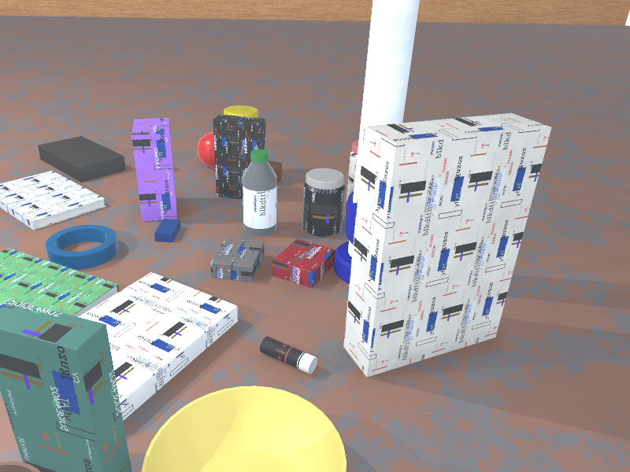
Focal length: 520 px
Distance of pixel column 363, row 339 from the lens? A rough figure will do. about 61 centimetres
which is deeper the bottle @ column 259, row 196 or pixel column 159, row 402 the bottle @ column 259, row 196
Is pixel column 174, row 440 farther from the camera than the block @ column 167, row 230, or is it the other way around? the block @ column 167, row 230
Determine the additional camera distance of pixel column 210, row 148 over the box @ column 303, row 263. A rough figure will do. about 36 centimetres
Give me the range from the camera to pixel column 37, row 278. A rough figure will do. about 74 centimetres
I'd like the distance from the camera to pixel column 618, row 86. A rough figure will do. about 226 centimetres
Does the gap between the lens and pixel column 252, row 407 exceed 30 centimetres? yes
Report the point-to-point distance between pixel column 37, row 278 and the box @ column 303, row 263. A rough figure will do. about 38 centimetres
